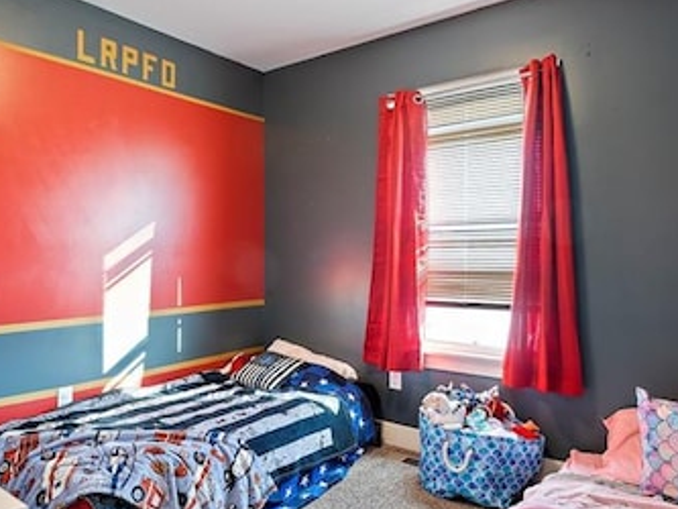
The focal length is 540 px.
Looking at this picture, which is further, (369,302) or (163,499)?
(369,302)

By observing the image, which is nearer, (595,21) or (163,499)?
(163,499)

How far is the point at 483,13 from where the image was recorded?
3093 millimetres

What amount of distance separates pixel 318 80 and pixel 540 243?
1.90 meters

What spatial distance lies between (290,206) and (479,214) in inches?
55.2

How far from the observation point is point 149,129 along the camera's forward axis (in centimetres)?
321

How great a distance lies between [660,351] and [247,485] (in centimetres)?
196

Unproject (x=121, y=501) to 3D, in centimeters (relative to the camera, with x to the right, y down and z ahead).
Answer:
(-81, 91, 190)

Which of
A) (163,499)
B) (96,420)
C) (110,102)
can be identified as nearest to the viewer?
(163,499)

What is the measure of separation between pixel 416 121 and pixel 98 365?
2330mm

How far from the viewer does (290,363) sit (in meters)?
3.45

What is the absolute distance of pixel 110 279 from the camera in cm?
299

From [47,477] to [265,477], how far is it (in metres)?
0.91

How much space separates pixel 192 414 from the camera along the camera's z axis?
8.84 feet

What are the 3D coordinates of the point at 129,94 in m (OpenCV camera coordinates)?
(-1.25, -0.94, 3.09)

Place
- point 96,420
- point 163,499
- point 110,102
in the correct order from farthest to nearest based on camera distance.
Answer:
point 110,102 → point 96,420 → point 163,499

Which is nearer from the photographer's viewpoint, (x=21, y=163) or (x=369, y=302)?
(x=21, y=163)

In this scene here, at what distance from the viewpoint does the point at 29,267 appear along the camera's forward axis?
261 cm

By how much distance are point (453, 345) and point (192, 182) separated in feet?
6.39

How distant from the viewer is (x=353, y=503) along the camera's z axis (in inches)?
103

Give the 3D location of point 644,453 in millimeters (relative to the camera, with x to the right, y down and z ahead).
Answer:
(1175, 776, 2178)

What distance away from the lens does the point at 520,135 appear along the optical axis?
2962 mm

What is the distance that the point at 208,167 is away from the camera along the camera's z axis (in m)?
3.62
